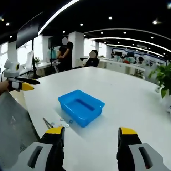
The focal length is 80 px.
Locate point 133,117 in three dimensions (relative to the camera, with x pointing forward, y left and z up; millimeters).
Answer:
(259, -211, -138)

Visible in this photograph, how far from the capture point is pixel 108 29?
290.8 centimetres

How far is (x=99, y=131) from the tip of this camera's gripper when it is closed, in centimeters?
13.2

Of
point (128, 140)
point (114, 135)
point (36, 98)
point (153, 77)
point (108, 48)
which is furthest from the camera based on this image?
point (108, 48)

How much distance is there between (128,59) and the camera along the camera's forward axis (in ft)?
14.493

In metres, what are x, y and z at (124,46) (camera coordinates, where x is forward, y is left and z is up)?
(4.672, -2.947, 3.092)

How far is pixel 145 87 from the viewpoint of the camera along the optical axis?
0.564 metres

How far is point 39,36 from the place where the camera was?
9.746 feet

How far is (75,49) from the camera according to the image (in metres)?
3.723

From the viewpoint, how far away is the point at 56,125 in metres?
0.233

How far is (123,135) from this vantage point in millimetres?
66

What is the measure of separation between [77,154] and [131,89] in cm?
57.2

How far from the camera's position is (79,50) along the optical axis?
3938 millimetres

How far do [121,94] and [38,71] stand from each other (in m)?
3.242

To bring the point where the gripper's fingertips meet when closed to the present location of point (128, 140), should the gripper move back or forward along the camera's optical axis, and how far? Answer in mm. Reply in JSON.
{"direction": "back", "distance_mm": 65}

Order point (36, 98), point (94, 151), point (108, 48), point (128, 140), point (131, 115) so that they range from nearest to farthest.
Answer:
point (128, 140) → point (94, 151) → point (131, 115) → point (36, 98) → point (108, 48)

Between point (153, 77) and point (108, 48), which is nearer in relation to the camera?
point (153, 77)

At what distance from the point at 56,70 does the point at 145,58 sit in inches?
204.85

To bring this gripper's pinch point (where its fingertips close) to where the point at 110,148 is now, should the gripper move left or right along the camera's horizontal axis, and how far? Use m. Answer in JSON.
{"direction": "right", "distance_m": 0.058}

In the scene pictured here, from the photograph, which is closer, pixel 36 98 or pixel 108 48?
pixel 36 98

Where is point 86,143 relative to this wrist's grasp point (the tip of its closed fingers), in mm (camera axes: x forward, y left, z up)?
(55, 14, -99)

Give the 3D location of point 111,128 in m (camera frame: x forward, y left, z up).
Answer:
(0.225, -0.090, -0.151)

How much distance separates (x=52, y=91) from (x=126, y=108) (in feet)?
1.503

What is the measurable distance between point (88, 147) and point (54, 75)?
2.737 ft

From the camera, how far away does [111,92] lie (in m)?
0.472

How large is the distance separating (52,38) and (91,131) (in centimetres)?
216.2

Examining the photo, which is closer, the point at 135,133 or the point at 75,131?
the point at 135,133
